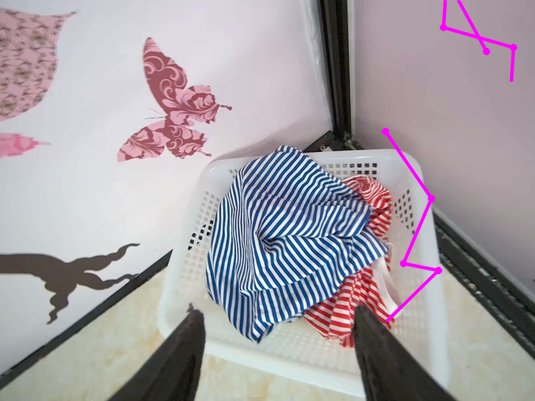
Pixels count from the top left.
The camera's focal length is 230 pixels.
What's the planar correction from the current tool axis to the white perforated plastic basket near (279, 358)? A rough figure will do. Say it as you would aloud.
Right by zero centimetres; down by eighteen centimetres.
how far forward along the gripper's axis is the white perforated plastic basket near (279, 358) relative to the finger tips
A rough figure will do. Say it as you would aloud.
Nine centimetres.
